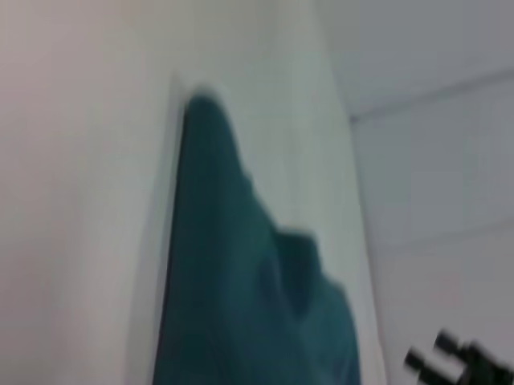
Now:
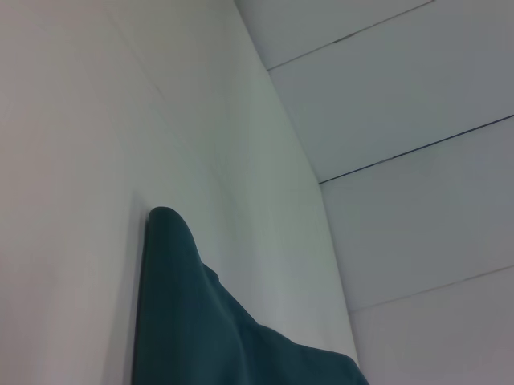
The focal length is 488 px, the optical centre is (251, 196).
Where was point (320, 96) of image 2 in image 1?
[362, 24]
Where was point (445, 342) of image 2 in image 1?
[464, 284]
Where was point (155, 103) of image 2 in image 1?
out of view
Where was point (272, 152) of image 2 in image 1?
[308, 77]
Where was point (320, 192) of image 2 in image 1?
[349, 128]
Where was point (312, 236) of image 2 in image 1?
[339, 169]
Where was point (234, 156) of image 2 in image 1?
[272, 69]
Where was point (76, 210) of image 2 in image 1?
[117, 77]
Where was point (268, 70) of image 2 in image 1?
out of view
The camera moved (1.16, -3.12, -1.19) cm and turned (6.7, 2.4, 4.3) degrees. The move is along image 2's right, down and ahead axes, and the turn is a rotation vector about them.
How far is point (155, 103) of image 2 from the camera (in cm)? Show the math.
In image 1: out of view, so can't triangulate
Depth by eye ≈ 40.0 cm
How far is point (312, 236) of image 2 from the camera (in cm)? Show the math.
In image 1: (339, 169)
Lens distortion: small
With the camera's turn undone = (339, 169) rotated by (-6.7, -2.4, -4.3) degrees = (318, 220)
Parallax in y = 220 - 236 = -16 px
Pixels from centre = 220 - 196 = 24 px
Depth = (focal length · move down - pixels from centre · move ahead) / parallax = (488 · (-3.12) - 24 · (-1.19)) / (-16) = (-1522.56 - (-28.56)) / (-16) = -1494 / (-16) = 93.4 cm
